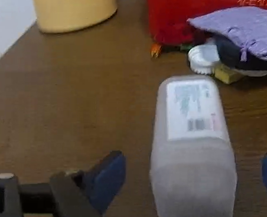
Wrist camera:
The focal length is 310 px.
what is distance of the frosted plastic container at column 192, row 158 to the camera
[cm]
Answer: Approximately 13.7 centimetres.
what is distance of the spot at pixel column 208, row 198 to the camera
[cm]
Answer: Approximately 14.3 centimetres.
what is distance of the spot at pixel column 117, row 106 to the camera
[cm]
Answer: Approximately 29.0 centimetres.
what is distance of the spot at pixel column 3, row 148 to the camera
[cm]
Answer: Approximately 26.4 centimetres.
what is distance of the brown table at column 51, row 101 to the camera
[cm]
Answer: Approximately 31.3 centimetres.
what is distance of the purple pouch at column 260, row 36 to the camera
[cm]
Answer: Approximately 24.7 centimetres.
